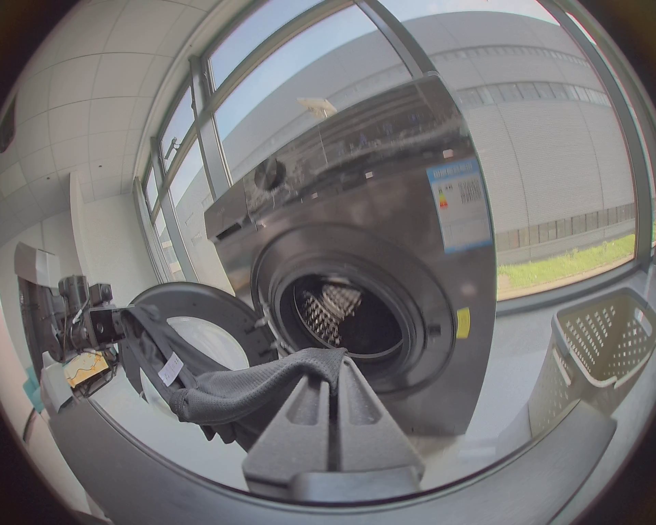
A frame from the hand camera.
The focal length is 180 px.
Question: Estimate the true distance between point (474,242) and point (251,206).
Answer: Around 365 millimetres

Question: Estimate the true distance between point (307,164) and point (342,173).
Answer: Around 59 millimetres

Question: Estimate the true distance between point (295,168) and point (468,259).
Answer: Around 281 millimetres

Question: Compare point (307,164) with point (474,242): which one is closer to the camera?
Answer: Point (474,242)

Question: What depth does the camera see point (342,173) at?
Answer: Around 226 millimetres

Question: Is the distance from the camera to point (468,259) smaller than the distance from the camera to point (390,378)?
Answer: Yes

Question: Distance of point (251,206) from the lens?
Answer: Around 315 millimetres

